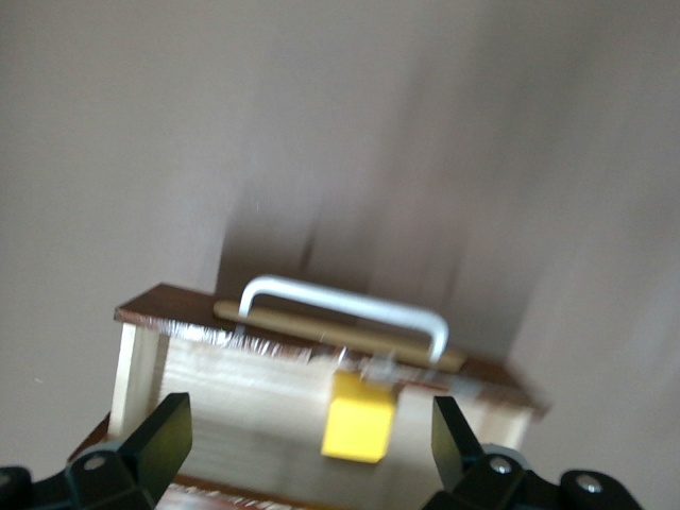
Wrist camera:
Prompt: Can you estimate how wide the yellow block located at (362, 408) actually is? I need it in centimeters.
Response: 5.3 cm.

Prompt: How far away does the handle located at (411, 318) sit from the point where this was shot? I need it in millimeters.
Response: 331 mm.

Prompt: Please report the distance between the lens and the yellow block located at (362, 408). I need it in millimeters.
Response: 338 mm.

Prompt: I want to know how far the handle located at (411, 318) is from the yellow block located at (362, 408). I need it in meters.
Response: 0.085 m.

